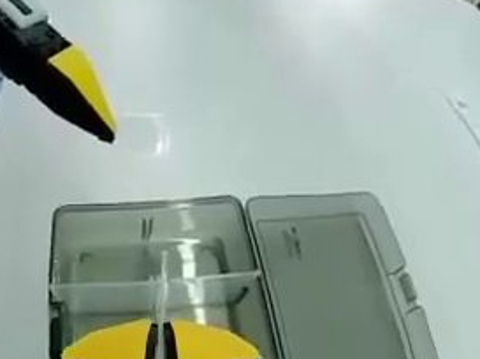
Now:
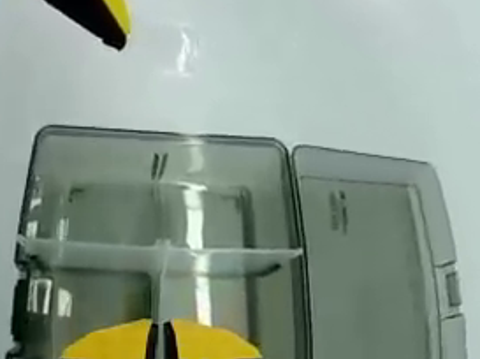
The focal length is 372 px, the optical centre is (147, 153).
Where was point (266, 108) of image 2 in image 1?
[230, 173]
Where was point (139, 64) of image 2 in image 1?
[126, 150]
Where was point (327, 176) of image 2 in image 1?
[279, 218]
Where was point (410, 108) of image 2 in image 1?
[358, 149]
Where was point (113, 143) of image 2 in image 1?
[111, 214]
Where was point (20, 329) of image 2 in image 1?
[57, 355]
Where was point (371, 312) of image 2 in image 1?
[337, 317]
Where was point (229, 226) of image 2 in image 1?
[209, 269]
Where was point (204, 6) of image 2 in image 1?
[172, 95]
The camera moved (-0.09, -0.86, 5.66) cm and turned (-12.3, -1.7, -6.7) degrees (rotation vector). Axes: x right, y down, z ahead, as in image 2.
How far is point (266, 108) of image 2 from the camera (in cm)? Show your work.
Same point in image 1: (230, 173)
Lens distortion: too large to triangulate
Depth: about 23.5 cm
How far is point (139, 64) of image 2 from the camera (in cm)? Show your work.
Same point in image 1: (126, 150)
Lens distortion: small
Without the rotation = (126, 150) rotated by (12.3, 1.7, 6.7) degrees = (142, 67)
Parallax in x = 142 - 139 = 3 px, too small to triangulate
Depth: about 24.5 cm
